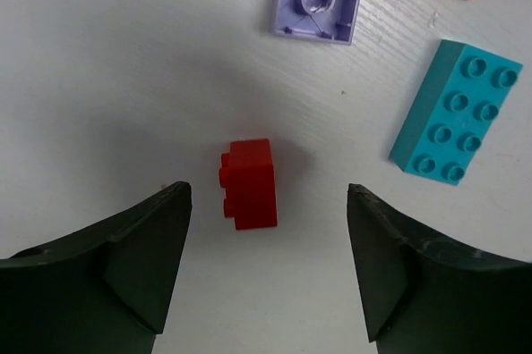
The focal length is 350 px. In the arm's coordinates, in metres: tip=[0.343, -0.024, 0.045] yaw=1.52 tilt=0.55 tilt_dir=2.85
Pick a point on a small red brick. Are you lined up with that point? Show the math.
Small red brick: at (248, 182)
Going straight down, the gripper lands at: (266, 188)
Error right in the image ≈ -0.008 m
Error up in the image ≈ 0.003 m
Image right, in the arm's axes = (cos(yaw), sin(yaw)) = (cos(1.52), sin(1.52)) = (0.051, 0.999)
Image up, in the arm's axes = (-sin(yaw), cos(yaw)) = (-0.999, 0.051)
Move = error right · image right + error up · image up = -0.008 · (0.051, 0.999) + 0.003 · (-0.999, 0.051) = (-0.003, -0.008) m
Target = tip + move = (0.343, -0.024) + (-0.003, -0.008) = (0.340, -0.032) m
Distance to move = √((-0.003)² + (-0.008)²) = 0.009 m
Lined up (within 0.02 m)? 0.009 < 0.02, so yes
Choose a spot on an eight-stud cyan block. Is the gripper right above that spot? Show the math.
Eight-stud cyan block: at (457, 123)
Going straight down, the gripper lands at: (266, 188)
Error right in the image ≈ 0.090 m
Error up in the image ≈ 0.024 m
Image right, in the arm's axes = (cos(yaw), sin(yaw)) = (cos(1.52), sin(1.52)) = (0.051, 0.999)
Image up, in the arm's axes = (-sin(yaw), cos(yaw)) = (-0.999, 0.051)
Move = error right · image right + error up · image up = 0.090 · (0.051, 0.999) + 0.024 · (-0.999, 0.051) = (-0.019, 0.091) m
Target = tip + move = (0.343, -0.024) + (-0.019, 0.091) = (0.324, 0.067) m
Distance to move = √((-0.019)² + 0.091²) = 0.093 m
Lined up (within 0.02 m)? 0.093 ≥ 0.02, so no
